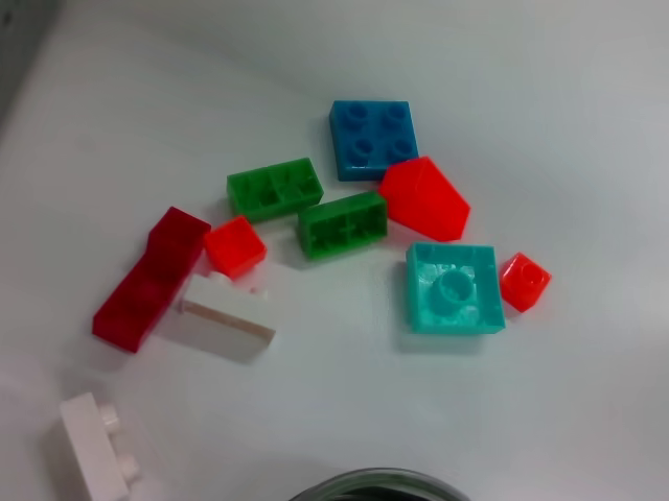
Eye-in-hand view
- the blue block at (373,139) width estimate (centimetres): 3
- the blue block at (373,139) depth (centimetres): 25
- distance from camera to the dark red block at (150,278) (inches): 8
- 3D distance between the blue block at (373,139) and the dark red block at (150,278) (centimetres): 10
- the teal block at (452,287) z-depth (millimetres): 230
